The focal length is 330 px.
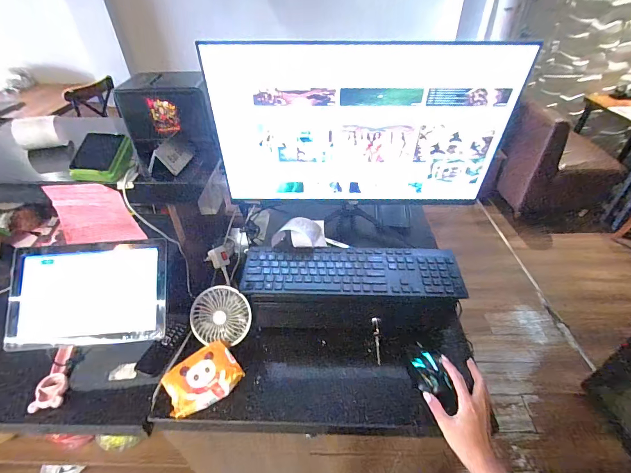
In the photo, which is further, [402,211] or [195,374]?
[402,211]

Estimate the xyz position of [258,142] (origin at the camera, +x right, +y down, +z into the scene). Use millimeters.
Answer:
(-106, -176, 608)

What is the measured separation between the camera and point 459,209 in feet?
7.118

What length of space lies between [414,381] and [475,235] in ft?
6.074

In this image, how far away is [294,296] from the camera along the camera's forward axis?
2.240 ft

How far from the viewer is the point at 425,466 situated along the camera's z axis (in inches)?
46.26

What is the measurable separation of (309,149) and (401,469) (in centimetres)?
119.2

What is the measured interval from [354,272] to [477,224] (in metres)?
1.834

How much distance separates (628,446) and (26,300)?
66.21 inches

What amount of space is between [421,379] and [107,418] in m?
0.604

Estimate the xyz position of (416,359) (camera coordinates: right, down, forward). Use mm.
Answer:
(191, 232, 618)

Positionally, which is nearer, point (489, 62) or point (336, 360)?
point (489, 62)

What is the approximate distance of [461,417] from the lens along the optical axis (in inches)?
19.91

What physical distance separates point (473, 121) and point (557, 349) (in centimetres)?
143.3

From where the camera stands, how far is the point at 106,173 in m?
0.595

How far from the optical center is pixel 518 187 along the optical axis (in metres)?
2.299

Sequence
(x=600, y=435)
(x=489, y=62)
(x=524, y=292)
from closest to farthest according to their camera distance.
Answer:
(x=489, y=62) < (x=600, y=435) < (x=524, y=292)

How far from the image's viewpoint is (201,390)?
0.588m

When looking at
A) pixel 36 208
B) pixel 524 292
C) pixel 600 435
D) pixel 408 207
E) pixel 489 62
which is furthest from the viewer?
pixel 524 292

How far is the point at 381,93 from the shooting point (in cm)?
54.8

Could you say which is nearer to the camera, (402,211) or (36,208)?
(402,211)

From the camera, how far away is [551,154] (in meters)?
1.985

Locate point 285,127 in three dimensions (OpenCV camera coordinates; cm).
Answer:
(-5.4, -19.7, 59.0)
